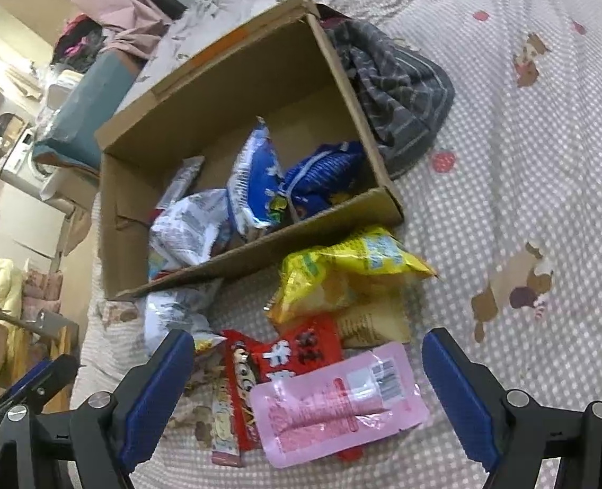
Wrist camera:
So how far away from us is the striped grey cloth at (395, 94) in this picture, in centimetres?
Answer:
26.4 cm
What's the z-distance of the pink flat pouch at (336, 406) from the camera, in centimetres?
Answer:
18.8 cm
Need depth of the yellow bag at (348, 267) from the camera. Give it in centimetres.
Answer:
18.4 cm
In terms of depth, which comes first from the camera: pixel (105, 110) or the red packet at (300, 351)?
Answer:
the red packet at (300, 351)
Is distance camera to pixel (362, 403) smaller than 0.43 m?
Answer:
yes
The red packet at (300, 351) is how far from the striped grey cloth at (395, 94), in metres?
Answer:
0.230 m
